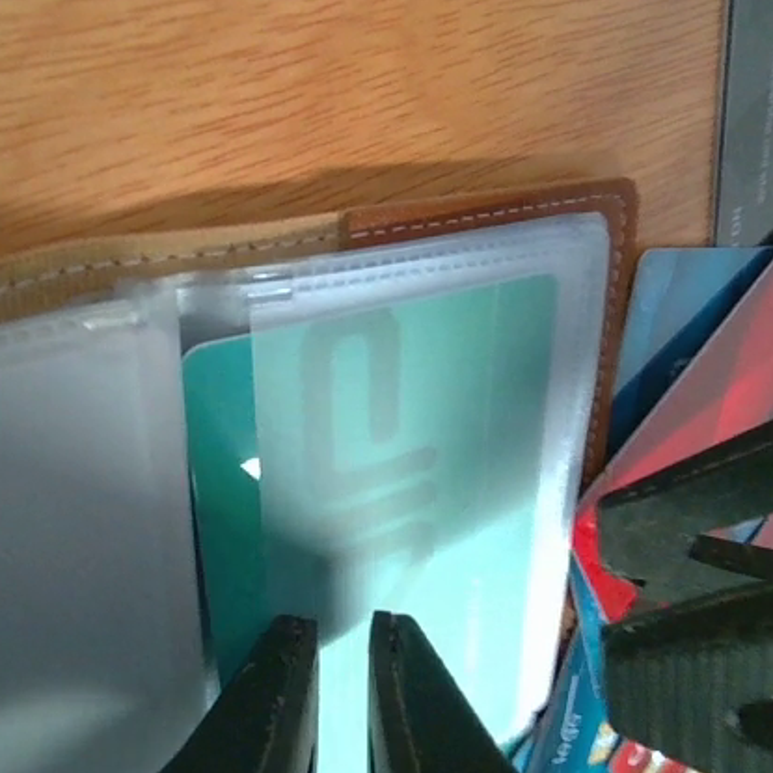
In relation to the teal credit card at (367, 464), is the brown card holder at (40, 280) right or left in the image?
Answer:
left
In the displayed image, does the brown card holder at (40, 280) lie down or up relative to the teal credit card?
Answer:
up
